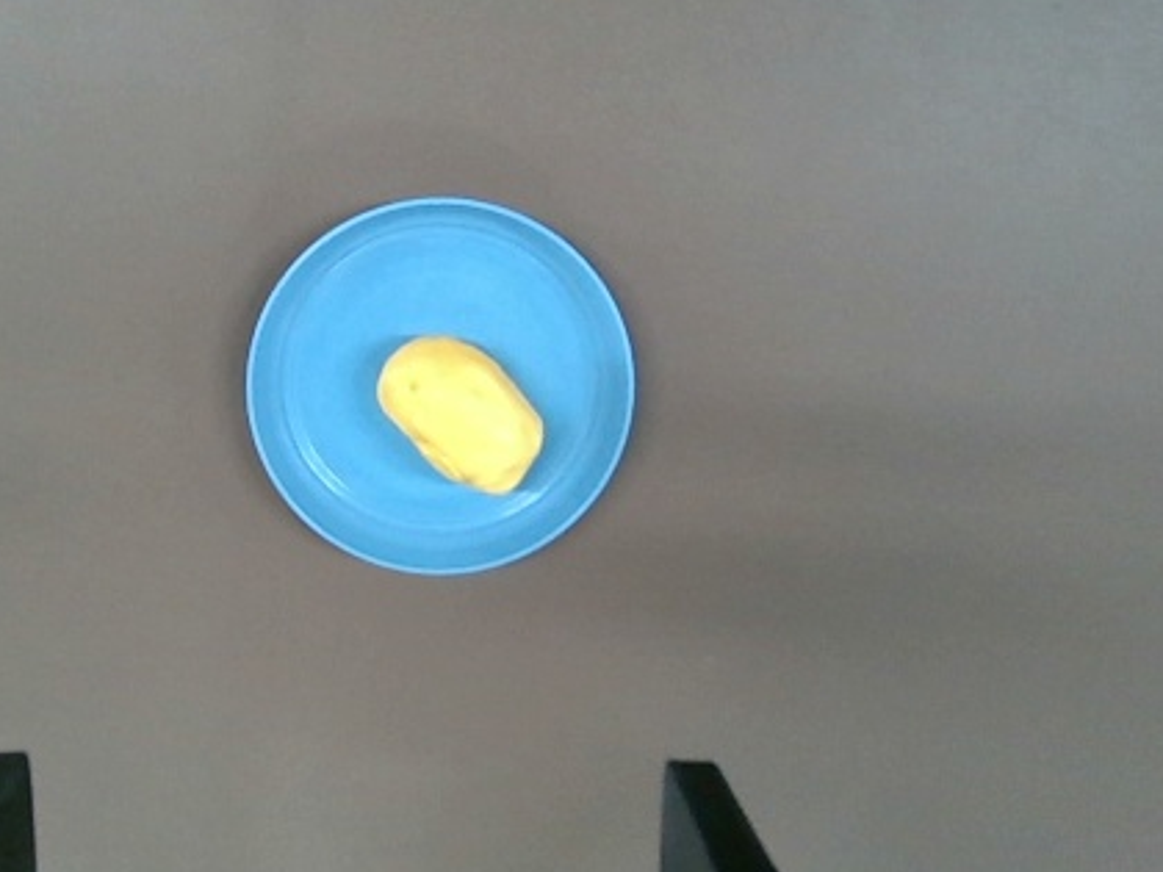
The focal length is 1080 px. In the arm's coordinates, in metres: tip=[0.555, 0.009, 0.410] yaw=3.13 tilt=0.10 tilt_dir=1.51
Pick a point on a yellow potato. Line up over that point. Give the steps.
Yellow potato: pixel (449, 391)
Spot straight below the gripper: (401, 355)
Offset right in the image ≈ 0.024 m
Offset up in the image ≈ -0.016 m
Image right, in the arm's axes = (cos(yaw), sin(yaw)) = (cos(3.13), sin(3.13)) = (-1.000, 0.012)
Image up, in the arm's axes = (-sin(yaw), cos(yaw)) = (-0.012, -1.000)
Move = offset right × image right + offset up × image up = 0.024 × (-1.000, 0.012) + (-0.016) × (-0.012, -1.000) = (-0.024, 0.016) m
Target = tip + move = (0.555, 0.009) + (-0.024, 0.016) = (0.531, 0.025) m
Distance to move = √((-0.024)² + 0.016²) = 0.029 m
Lined up before the move (within 0.02 m)? 0.029 ≥ 0.02, so no
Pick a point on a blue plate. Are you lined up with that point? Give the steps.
Blue plate: pixel (461, 267)
Spot straight below the gripper: (401, 355)
Offset right in the image ≈ 0.031 m
Offset up in the image ≈ 0.041 m
Image right, in the arm's axes = (cos(yaw), sin(yaw)) = (cos(3.13), sin(3.13)) = (-1.000, 0.012)
Image up, in the arm's axes = (-sin(yaw), cos(yaw)) = (-0.012, -1.000)
Move = offset right × image right + offset up × image up = 0.031 × (-1.000, 0.012) + 0.041 × (-0.012, -1.000) = (-0.031, -0.041) m
Target = tip + move = (0.555, 0.009) + (-0.031, -0.041) = (0.524, -0.032) m
Distance to move = √((-0.031)² + (-0.041)²) = 0.051 m
Lined up (within 0.02 m)? 0.051 ≥ 0.02, so no
